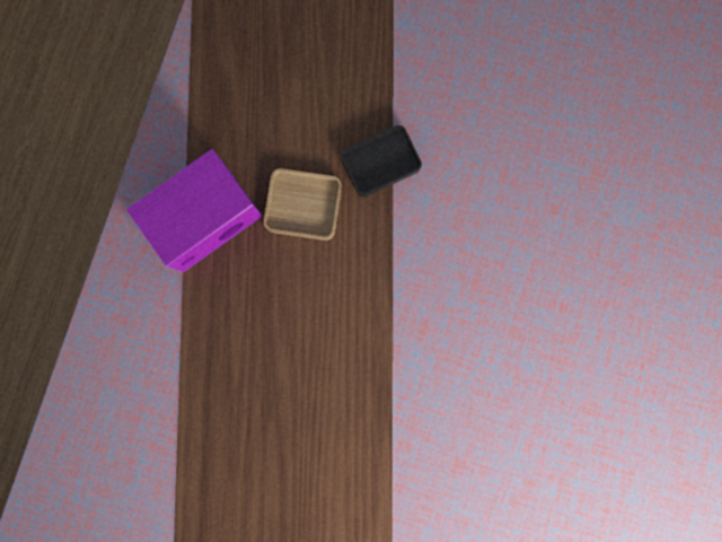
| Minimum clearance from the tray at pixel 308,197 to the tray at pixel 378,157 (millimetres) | 11 mm |
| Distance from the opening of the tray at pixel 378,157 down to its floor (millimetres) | 10 mm |
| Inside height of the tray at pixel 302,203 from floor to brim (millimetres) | 8 mm |
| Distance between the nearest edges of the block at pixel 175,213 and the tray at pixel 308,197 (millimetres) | 4 mm |
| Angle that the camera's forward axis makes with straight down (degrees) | 6 degrees |
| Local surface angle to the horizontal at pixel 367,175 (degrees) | 0 degrees |
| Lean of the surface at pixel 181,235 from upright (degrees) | 90 degrees |
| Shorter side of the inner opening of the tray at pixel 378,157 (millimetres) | 46 mm |
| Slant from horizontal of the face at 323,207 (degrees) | 0 degrees |
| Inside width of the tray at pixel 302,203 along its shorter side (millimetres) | 59 mm |
